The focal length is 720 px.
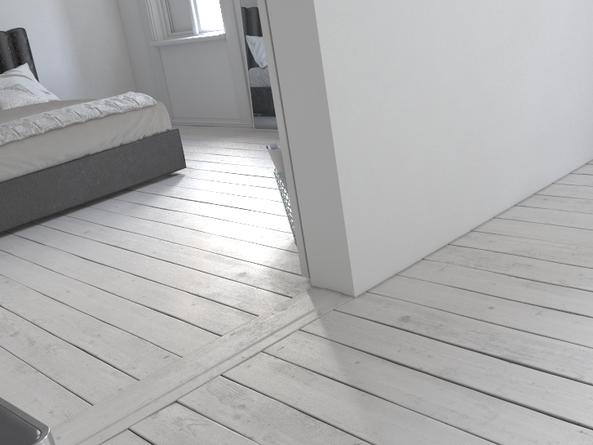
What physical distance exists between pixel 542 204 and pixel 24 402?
7.64 ft

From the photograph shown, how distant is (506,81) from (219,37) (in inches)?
139

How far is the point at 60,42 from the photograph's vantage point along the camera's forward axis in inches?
272

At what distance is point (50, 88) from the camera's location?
6901 mm

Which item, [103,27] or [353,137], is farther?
[103,27]

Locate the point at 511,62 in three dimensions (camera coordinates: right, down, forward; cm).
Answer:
(93, -69, 320)

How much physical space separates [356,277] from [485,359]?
654mm

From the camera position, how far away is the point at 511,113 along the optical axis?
3256 millimetres

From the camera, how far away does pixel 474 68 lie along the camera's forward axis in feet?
9.90

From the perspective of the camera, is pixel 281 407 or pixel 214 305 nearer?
pixel 281 407

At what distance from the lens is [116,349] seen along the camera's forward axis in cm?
255

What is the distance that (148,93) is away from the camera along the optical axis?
7412 mm

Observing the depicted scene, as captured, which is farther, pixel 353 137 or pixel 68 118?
pixel 68 118

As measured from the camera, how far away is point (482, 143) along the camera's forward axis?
3.13 m

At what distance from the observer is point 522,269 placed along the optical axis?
2.69 metres

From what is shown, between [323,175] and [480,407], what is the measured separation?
101cm

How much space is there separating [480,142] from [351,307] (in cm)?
101

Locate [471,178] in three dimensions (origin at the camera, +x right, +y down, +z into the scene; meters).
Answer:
(0.74, -0.19, 3.10)

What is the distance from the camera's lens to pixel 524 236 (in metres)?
2.99

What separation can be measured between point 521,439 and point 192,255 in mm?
1955

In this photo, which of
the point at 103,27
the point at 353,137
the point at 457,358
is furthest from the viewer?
the point at 103,27

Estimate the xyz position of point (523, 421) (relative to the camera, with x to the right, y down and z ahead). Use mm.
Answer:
(564, 496, 1834)

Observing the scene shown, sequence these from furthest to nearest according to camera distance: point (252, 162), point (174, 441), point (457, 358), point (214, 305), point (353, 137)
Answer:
point (252, 162) → point (214, 305) → point (353, 137) → point (457, 358) → point (174, 441)
